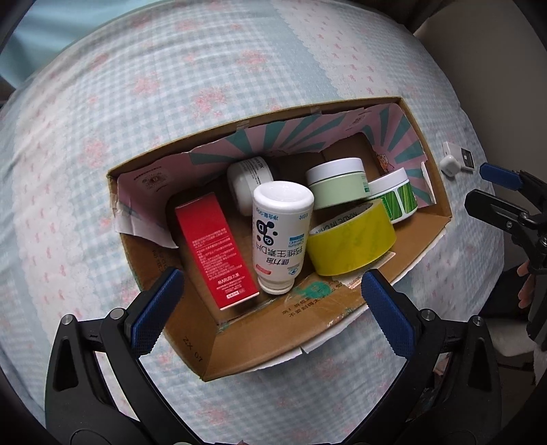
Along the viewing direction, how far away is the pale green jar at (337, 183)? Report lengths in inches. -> Its depth is about 7.9 inches.
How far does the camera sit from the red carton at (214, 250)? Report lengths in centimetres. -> Depth: 18.2 centimetres.
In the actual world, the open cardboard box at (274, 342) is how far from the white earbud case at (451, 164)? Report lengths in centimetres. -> roughly 45.8 centimetres
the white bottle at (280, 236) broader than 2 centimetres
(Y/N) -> Y
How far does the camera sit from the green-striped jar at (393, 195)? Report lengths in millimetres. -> The depth is 215 millimetres.
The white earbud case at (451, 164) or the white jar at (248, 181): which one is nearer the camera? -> The white jar is in front.
